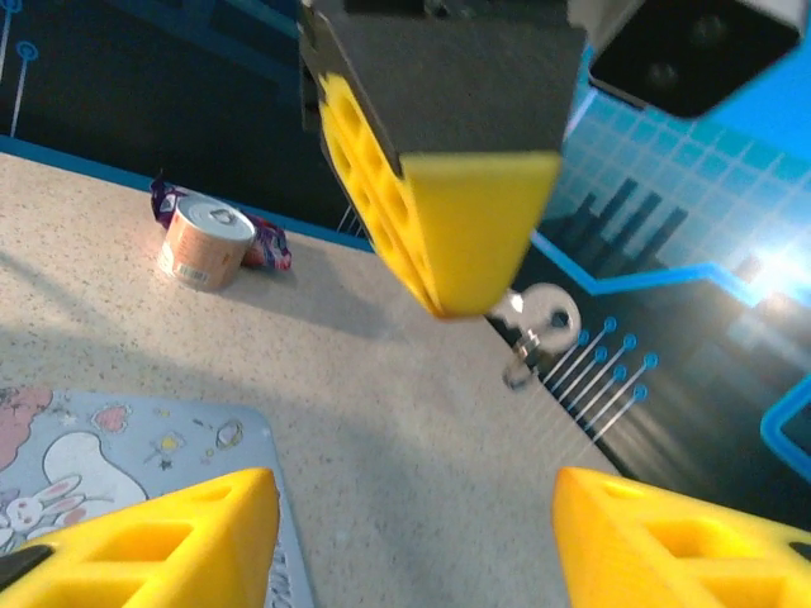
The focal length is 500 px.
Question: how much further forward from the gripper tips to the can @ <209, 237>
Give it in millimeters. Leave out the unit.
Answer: 363

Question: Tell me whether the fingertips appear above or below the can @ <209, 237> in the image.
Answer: below

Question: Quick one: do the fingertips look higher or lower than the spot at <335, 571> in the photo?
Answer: higher

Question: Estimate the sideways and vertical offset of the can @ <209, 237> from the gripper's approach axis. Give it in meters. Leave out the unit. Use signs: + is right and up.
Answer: (-0.183, -0.068)

